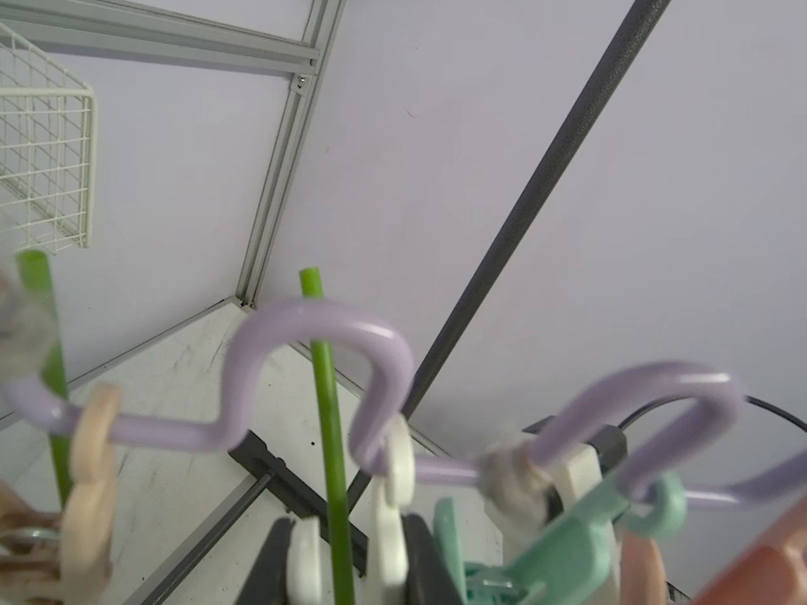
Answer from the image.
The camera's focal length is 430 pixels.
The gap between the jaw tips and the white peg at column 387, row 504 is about 1.6 centimetres.
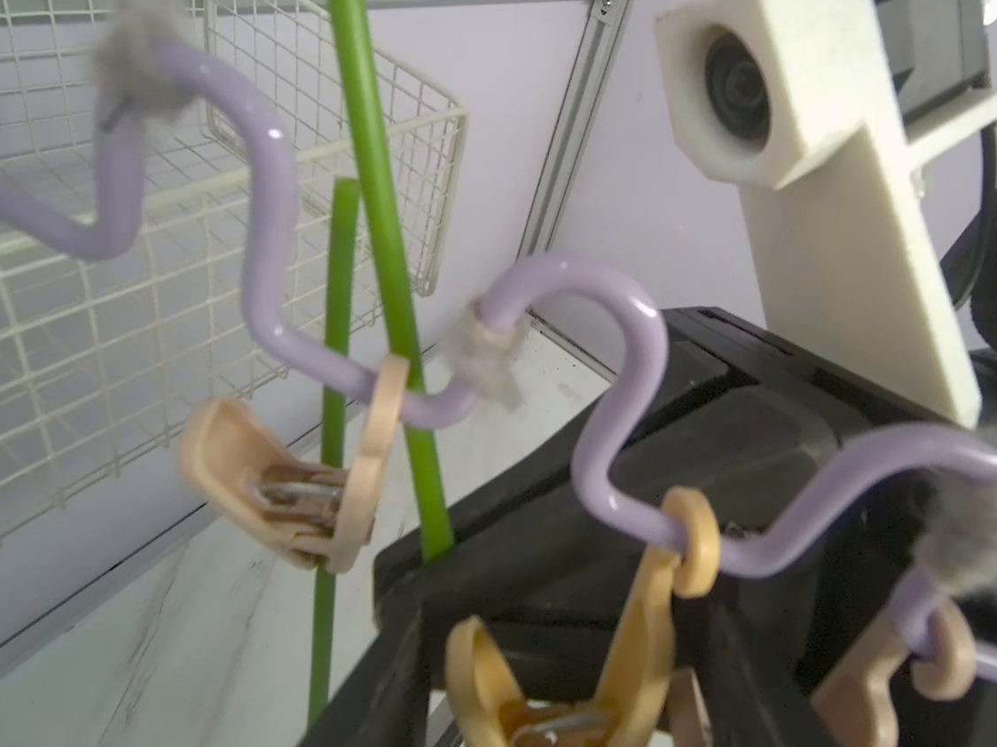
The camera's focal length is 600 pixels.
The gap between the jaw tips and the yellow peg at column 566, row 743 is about 1.4 centimetres.
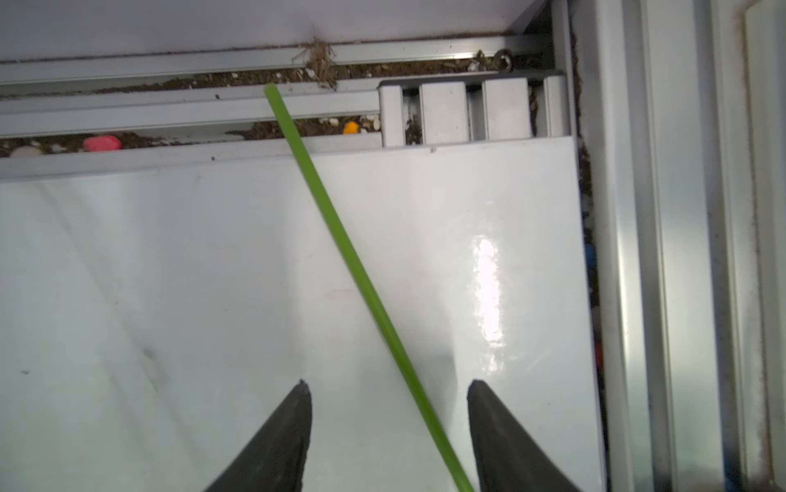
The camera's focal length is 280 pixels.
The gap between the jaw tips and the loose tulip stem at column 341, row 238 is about 5.6 centimetres.
